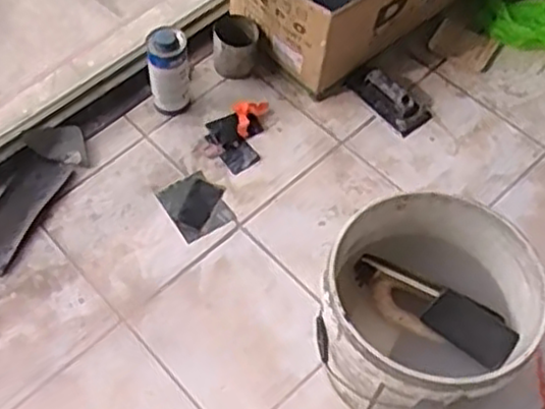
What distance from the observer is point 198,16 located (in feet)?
5.88

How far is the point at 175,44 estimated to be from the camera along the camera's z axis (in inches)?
59.69

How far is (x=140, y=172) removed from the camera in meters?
1.62

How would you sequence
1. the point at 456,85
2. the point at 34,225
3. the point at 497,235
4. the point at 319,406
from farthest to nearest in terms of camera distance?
the point at 456,85
the point at 34,225
the point at 319,406
the point at 497,235

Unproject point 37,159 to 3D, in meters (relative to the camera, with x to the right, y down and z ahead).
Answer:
(-0.527, -0.100, 1.614)

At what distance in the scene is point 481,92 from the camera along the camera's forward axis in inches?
70.36

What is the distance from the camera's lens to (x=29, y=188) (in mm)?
1568

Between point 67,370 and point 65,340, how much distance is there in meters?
0.06

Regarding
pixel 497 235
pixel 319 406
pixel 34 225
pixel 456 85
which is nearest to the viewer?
pixel 497 235

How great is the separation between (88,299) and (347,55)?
0.76 meters

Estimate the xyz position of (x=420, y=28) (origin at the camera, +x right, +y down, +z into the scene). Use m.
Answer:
(0.346, -0.417, 1.802)

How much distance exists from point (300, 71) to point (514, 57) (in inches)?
20.46

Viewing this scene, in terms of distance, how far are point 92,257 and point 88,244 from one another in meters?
0.05

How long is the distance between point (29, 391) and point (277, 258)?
540 mm

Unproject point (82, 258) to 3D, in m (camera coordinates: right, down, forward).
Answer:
(-0.393, 0.114, 1.510)

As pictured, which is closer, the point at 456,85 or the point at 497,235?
the point at 497,235

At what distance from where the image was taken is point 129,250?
1516 millimetres

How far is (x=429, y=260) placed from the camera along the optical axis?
4.081 ft

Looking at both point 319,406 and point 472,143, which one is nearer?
point 319,406

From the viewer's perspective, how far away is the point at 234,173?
1.63m

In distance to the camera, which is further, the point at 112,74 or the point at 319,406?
the point at 112,74

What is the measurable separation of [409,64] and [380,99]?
5.24 inches

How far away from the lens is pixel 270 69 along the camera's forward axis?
1731 mm
